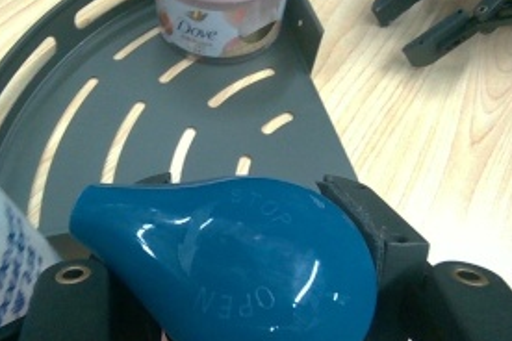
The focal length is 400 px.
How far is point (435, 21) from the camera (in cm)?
31.4
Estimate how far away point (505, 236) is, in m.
0.229
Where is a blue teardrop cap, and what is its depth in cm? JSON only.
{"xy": [238, 254], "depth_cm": 7.0}
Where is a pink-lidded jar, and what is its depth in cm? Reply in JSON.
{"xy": [219, 6], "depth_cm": 24.3}
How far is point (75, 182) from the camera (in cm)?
24.1
